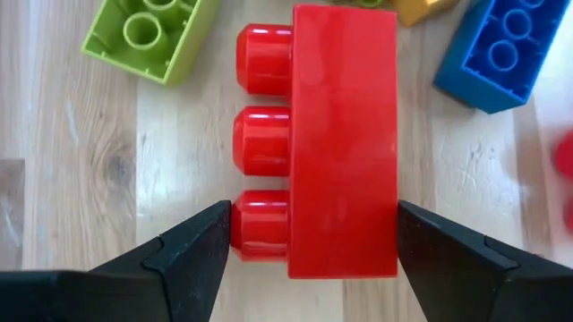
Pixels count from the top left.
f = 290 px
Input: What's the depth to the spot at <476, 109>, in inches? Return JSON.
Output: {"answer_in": 5.5}
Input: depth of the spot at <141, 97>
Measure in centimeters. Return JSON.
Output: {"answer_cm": 12.3}
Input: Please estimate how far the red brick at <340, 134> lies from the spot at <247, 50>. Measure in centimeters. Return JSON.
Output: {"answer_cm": 4.5}
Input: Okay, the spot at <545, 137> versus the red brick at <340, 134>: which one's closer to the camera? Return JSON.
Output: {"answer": "red brick at <340, 134>"}
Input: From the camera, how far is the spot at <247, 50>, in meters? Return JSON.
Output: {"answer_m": 0.104}
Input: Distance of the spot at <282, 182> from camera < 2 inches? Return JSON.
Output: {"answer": false}
